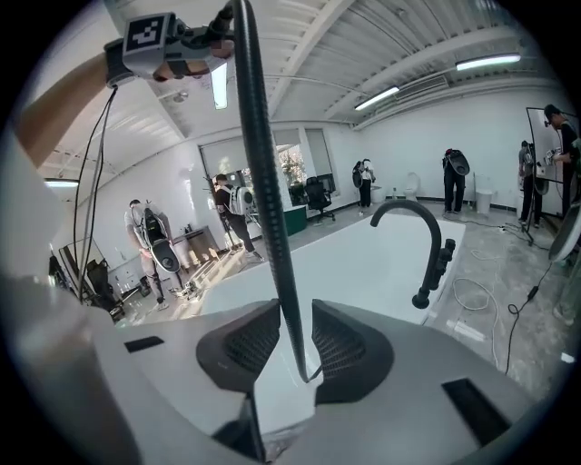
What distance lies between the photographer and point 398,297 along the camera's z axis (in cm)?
75.3

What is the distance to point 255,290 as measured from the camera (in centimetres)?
73.2

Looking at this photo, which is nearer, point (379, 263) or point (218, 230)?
point (379, 263)

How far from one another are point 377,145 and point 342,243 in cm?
438.3

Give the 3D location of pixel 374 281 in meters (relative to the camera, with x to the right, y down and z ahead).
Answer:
(0.618, 0.362, 0.929)

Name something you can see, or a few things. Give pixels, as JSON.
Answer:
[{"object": "faucet", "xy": [435, 250]}, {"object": "hose", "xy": [268, 201]}]

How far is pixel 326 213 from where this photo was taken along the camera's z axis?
12.206ft

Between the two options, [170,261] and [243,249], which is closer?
[170,261]

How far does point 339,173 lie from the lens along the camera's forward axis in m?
3.909

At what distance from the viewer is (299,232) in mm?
3078

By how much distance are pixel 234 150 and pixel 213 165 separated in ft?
2.022

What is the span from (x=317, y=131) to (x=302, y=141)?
27.64 inches

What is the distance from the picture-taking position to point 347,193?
4.137m

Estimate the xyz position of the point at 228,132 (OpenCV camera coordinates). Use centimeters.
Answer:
(-150.2, -234.3, 255.9)

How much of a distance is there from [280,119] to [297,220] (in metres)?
2.552

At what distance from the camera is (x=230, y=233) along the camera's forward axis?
295.3 cm

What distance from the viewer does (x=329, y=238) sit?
94.3 centimetres

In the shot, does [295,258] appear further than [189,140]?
No
